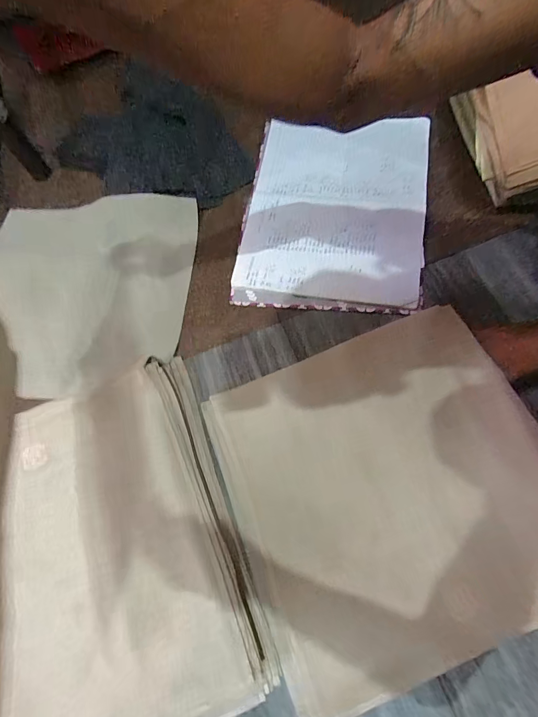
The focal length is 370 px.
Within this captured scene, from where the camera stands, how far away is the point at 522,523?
448 mm

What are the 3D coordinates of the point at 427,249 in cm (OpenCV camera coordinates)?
(27.9, -19.3, 65.1)

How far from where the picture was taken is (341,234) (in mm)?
633

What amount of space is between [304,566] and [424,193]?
611mm

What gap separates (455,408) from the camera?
506 millimetres

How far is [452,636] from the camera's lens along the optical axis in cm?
42.4

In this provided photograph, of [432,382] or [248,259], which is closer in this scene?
[432,382]

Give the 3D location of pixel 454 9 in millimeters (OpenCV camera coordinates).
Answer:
(118, -222, 235)

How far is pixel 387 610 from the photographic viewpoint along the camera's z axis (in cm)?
43.9

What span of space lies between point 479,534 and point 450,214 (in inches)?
20.21

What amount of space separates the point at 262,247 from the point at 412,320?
0.279 meters

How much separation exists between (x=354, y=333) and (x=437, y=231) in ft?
0.820

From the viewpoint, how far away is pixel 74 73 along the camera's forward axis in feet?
1.800

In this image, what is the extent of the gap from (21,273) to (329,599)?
2.232 feet

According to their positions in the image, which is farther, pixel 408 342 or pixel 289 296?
pixel 289 296

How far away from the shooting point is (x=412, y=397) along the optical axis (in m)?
0.521

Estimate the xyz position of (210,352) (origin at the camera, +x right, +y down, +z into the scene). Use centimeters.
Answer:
(-9.3, -1.0, 59.2)

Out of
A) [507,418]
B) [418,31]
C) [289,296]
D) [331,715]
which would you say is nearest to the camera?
[418,31]

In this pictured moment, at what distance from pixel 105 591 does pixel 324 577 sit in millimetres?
273

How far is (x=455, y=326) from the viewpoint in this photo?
545 millimetres

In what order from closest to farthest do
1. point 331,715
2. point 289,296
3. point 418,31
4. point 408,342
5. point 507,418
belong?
point 418,31 → point 331,715 → point 507,418 → point 408,342 → point 289,296

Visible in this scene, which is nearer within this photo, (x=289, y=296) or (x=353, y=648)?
(x=353, y=648)

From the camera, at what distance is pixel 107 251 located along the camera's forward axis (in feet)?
2.155
